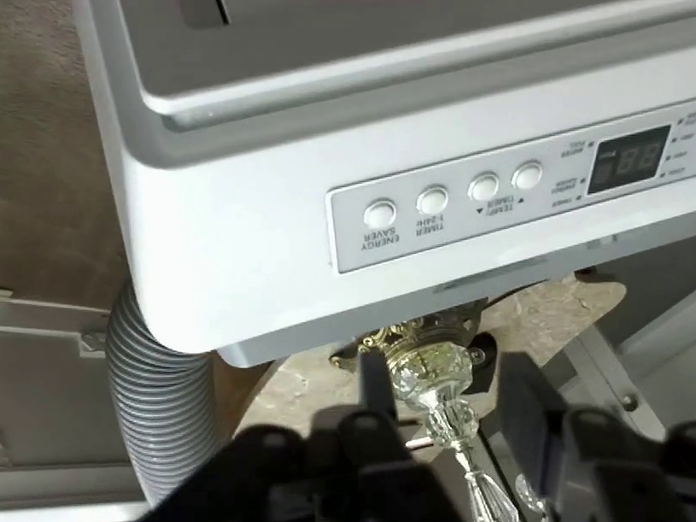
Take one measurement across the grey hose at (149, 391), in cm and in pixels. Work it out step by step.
True size ≈ 12.5 cm
Opposite edges: (111, 396), (212, 383)
Size in the image = sqrt((212 - 111)^2 + (396 - 383)^2) = 102 px
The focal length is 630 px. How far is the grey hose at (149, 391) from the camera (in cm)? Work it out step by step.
Depth = focal length * true size / size in the image = 630 * 12.5 / 102 = 77.2 cm
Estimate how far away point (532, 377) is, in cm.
14.8
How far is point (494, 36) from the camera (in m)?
0.252
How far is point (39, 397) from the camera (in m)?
1.243
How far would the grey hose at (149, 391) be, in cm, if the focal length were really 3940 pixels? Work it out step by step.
Depth = focal length * true size / size in the image = 3940 * 12.5 / 102 = 482.8 cm
